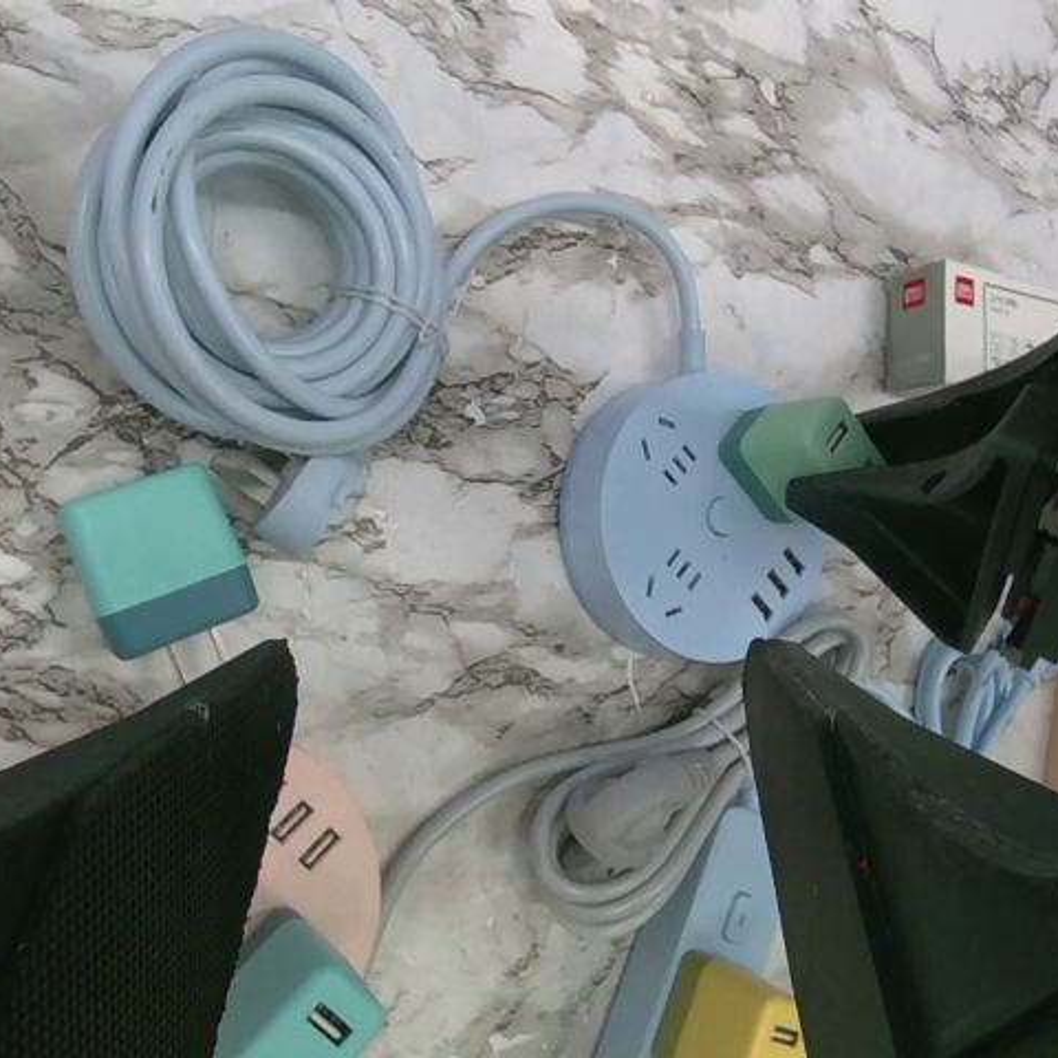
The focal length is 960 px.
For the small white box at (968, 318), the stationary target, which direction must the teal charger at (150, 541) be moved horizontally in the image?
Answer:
Right
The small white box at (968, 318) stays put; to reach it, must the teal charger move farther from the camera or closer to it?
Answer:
Farther
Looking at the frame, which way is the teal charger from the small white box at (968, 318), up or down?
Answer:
Down
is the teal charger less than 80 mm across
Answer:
Yes
